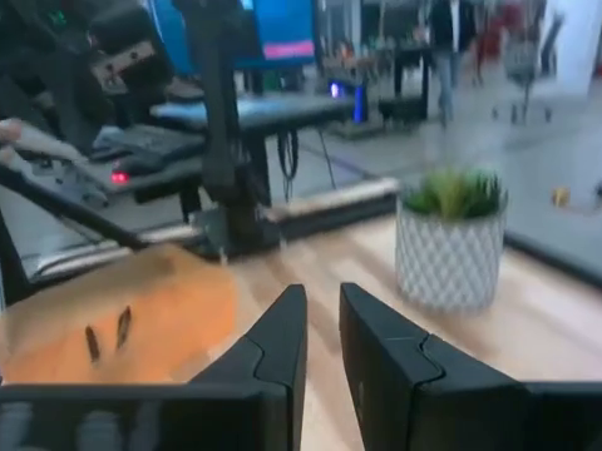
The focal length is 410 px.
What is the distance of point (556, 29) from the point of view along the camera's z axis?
4821mm

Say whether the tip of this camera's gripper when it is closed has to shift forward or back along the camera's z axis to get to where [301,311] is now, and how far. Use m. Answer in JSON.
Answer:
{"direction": "back", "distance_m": 0.023}

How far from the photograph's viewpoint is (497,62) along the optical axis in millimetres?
5328

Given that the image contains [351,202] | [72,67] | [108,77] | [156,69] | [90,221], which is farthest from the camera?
[351,202]

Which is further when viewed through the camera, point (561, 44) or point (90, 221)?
point (561, 44)

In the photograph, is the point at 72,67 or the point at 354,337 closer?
the point at 354,337

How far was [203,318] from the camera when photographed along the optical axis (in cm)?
46.9

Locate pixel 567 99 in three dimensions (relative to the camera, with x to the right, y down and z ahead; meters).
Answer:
(3.424, -1.621, 5.344)

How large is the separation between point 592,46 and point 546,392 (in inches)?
243.69

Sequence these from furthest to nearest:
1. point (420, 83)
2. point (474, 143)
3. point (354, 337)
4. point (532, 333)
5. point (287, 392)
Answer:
point (420, 83) > point (474, 143) > point (532, 333) > point (354, 337) > point (287, 392)

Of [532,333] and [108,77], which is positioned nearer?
[108,77]

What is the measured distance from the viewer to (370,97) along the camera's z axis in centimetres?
500.2

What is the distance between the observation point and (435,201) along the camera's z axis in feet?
1.63

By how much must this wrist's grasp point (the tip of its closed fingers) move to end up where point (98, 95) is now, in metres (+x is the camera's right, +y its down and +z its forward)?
(-0.150, -0.112, 0.173)

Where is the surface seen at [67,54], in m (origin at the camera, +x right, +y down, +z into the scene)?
(-0.156, -0.114, 0.263)

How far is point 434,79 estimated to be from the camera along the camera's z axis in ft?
16.22

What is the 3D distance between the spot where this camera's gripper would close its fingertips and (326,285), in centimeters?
49.2

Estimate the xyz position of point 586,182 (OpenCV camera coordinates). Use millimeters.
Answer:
(2095, -318, 3058)

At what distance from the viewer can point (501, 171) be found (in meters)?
3.42

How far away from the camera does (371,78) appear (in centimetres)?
500.4

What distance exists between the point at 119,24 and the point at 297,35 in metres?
0.77

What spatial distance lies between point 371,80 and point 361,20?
0.69m

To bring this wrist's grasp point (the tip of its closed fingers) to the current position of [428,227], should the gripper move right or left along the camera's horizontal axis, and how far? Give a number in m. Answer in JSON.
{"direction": "right", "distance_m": 0.142}

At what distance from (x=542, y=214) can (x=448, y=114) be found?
109.37 inches

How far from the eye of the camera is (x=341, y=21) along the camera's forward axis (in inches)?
189.10

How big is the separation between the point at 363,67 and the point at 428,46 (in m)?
0.77

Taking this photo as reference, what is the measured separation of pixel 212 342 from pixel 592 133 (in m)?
4.83
